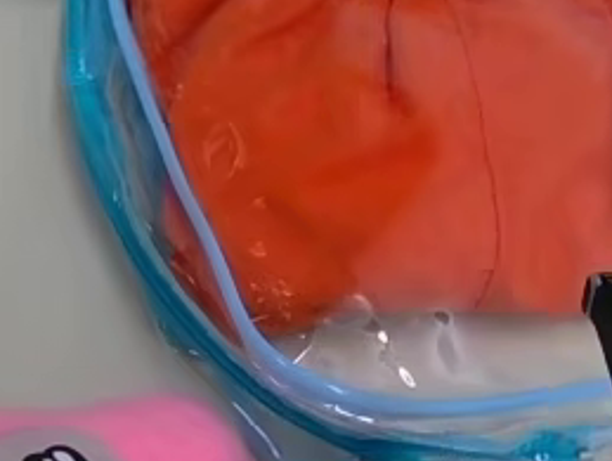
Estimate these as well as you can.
How far back from the lens is the spot at pixel (483, 447) (millimeters)? That's 203 millimetres.
How far does the spot at pixel (405, 452) lie from the point of view of this shot (millimeters)? I'd estimate 201 millimetres.
Which sits further from the lens, the spot at pixel (93, 152) or the spot at pixel (280, 429)? I think the spot at pixel (93, 152).
What depth does the camera see the spot at pixel (187, 221) at (millimeters)? 226 millimetres from the camera.
Estimate how far from the lens the spot at pixel (556, 282) is. (in millimeters) The depth is 231 millimetres.
How far into the scene is the spot at pixel (461, 377), counting from the camera (millimeters)? I'd say 223 millimetres.
How far do you reckon the spot at pixel (556, 282) is from the spot at pixel (93, 152) (millimeters)? Best guess: 125 millimetres.
